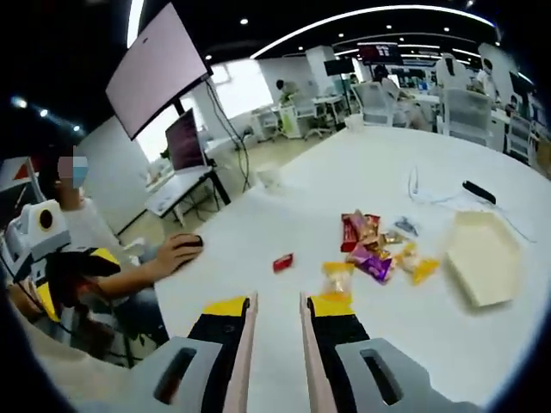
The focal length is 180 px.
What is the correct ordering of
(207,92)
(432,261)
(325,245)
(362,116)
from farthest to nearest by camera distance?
(207,92) > (362,116) > (325,245) > (432,261)

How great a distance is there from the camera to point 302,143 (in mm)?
3421

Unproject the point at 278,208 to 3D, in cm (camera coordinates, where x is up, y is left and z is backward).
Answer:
(1.3, 0.1, -48.1)

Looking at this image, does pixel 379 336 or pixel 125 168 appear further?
pixel 125 168

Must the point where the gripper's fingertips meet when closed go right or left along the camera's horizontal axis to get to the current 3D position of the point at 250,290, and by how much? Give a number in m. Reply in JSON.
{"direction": "left", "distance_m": 0.061}

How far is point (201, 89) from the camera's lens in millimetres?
3488

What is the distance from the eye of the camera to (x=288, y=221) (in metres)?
0.425

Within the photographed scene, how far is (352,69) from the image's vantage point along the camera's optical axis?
2.495 m

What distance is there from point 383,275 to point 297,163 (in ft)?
1.807

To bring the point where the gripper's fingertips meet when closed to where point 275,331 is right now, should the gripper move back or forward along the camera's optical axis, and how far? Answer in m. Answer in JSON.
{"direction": "forward", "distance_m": 0.101}

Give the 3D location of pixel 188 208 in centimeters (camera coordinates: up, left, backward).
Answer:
(7.7, 141.5, -263.1)

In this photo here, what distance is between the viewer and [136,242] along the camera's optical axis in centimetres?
83.8

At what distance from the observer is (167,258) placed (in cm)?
38.6

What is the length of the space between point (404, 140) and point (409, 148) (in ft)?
0.316

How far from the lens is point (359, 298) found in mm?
230

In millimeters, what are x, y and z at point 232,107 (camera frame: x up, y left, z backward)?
(2831, 1219, -4143)

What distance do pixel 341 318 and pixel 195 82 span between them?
618mm

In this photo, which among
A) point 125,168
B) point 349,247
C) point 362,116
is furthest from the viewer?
point 125,168

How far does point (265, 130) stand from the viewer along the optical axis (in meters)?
4.298

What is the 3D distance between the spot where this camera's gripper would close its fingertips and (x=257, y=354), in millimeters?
172

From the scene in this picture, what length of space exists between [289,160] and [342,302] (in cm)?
280.2

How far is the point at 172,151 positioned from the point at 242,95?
4.541 m

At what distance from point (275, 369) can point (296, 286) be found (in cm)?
14.1

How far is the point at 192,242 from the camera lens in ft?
1.391

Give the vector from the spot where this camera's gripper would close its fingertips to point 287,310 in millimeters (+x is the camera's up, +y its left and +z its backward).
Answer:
(-94, -3, -126)

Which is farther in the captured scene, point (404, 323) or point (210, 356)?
point (404, 323)

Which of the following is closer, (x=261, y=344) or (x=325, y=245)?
(x=261, y=344)
